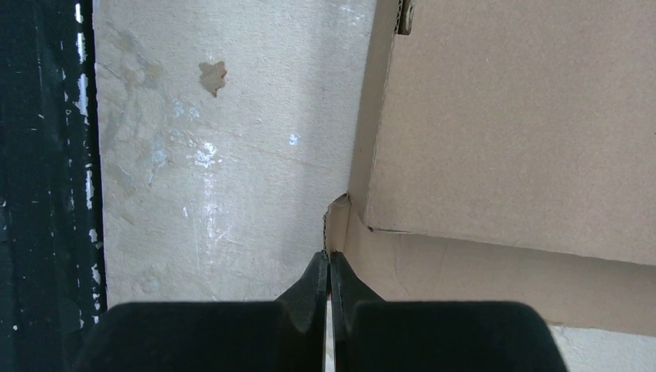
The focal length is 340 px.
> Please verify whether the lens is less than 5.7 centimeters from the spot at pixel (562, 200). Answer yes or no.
No
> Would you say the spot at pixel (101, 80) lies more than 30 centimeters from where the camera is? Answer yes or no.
No
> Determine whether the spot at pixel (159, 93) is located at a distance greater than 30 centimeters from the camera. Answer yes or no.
No
